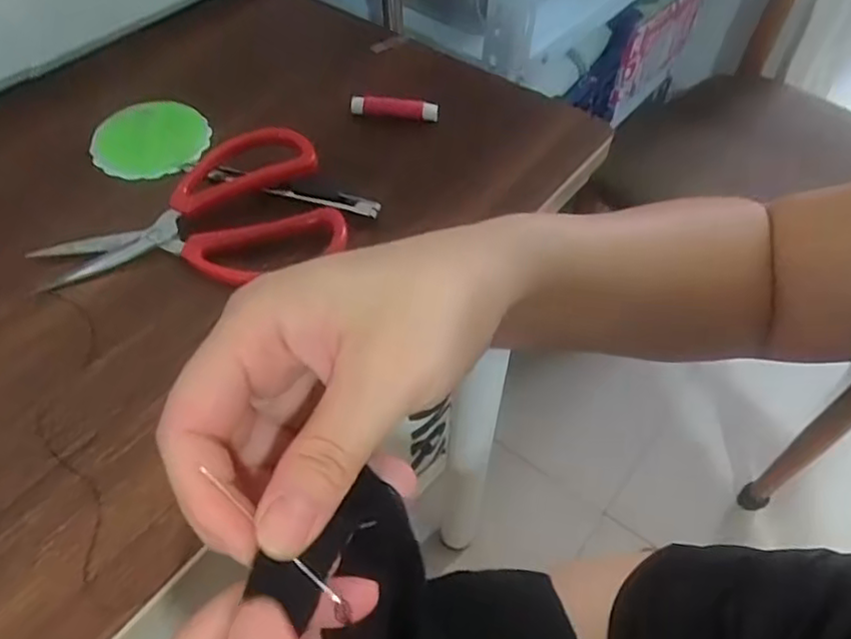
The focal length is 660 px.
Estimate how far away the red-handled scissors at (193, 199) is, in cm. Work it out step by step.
Edge pixels: (41, 289), (347, 227)
Physical span parallel to the image plane ≈ 17.3 cm
Apparent span = √((347 − 41)² + (289 − 227)²) = 312 px
Distance from the camera = focal length × physical span ÷ apparent span = 660 × 17.3 ÷ 312 = 36.6 cm
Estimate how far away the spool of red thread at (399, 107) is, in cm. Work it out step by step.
Edge pixels: (350, 104), (438, 112)
Physical span parallel to the image plane ≈ 5.9 cm
Apparent span = √((438 − 350)² + (112 − 104)²) = 88 px
Distance from the camera = focal length × physical span ÷ apparent span = 660 × 5.9 ÷ 88 = 44.3 cm
